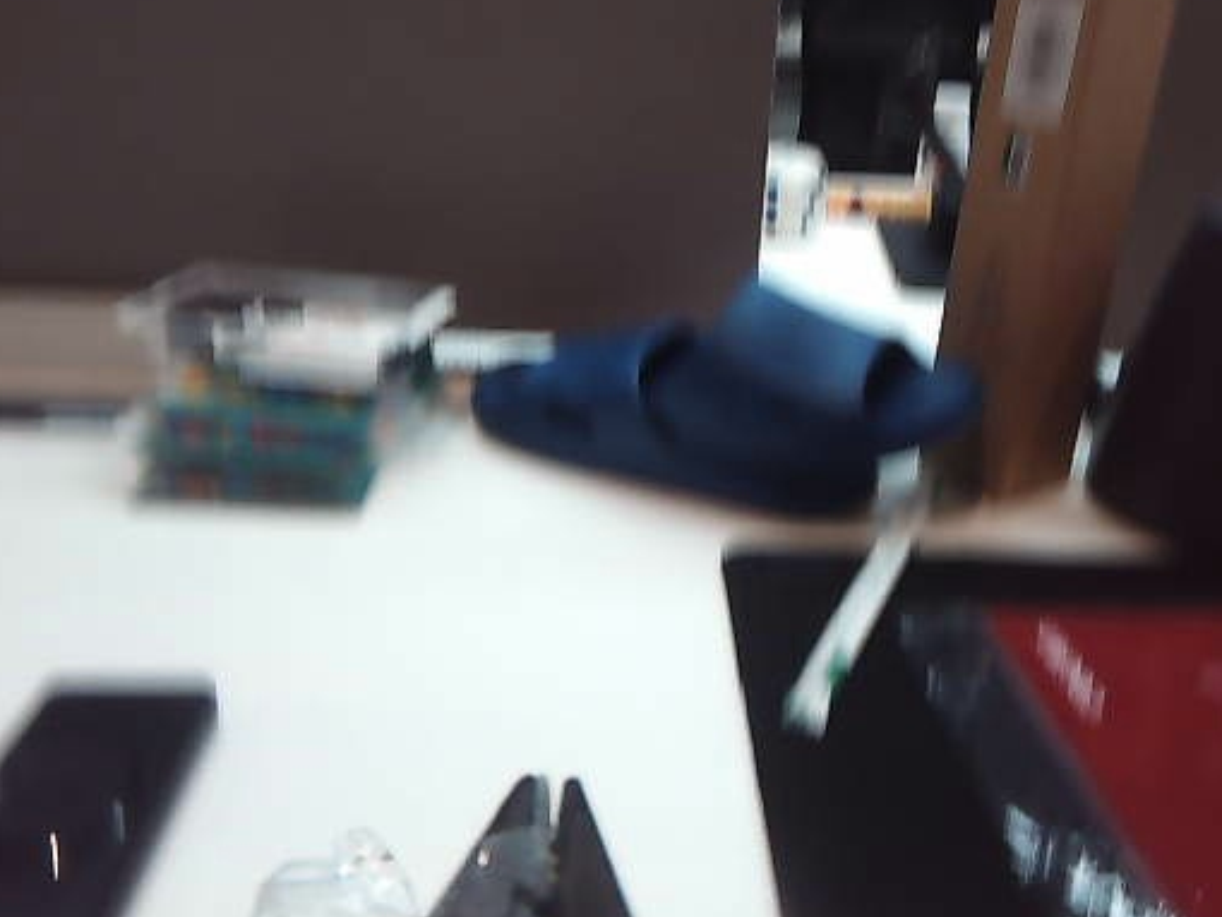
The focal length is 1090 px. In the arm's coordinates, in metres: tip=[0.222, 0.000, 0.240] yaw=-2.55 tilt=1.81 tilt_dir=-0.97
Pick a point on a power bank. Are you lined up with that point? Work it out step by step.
Power bank: at (44, 812)
Going straight down, the gripper lands: below the image
Offset right in the image ≈ -0.197 m
Offset up in the image ≈ 0.228 m
Image right, in the arm's axes = (cos(yaw), sin(yaw)) = (cos(-2.55), sin(-2.55)) = (-0.830, -0.558)
Image up, in the arm's axes = (-sin(yaw), cos(yaw)) = (0.558, -0.830)
Move = offset right × image right + offset up × image up = -0.197 × (-0.830, -0.558) + 0.228 × (0.558, -0.830) = (0.291, -0.079) m
Target = tip + move = (0.222, 0.000) + (0.291, -0.079) = (0.513, -0.079) m
Distance to move = √(0.291² + (-0.079)²) = 0.302 m
Lined up (within 0.02 m)? 0.302 ≥ 0.02, so no
